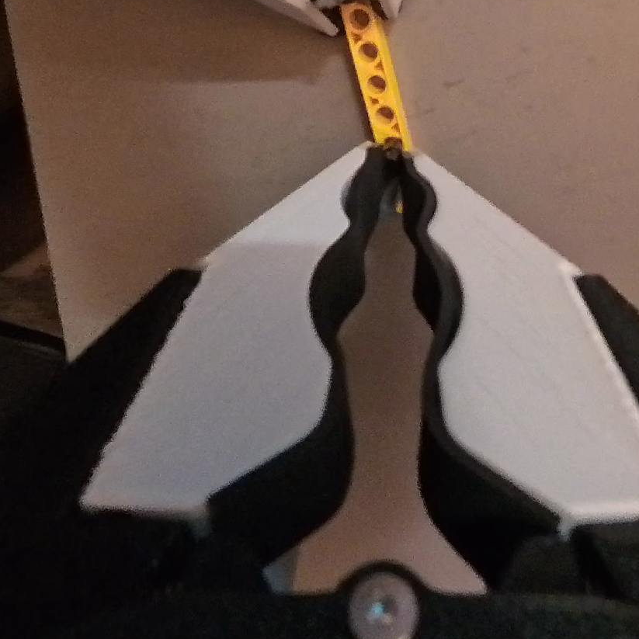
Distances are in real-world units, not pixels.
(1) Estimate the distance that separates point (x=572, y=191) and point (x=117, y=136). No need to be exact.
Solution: About 13 centimetres
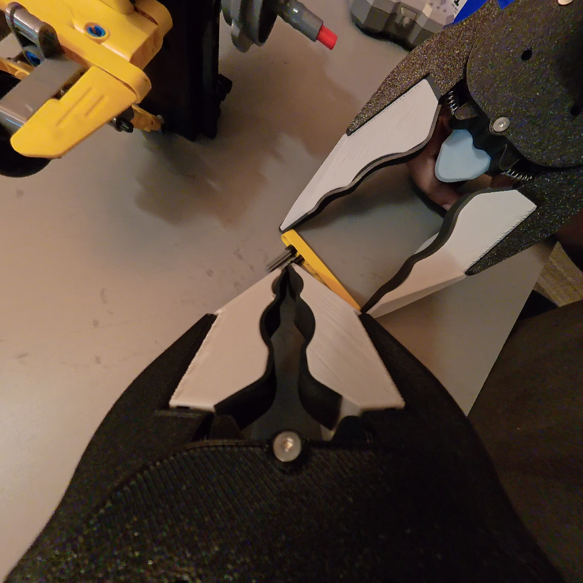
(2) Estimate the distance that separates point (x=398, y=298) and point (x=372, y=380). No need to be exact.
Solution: About 8 centimetres
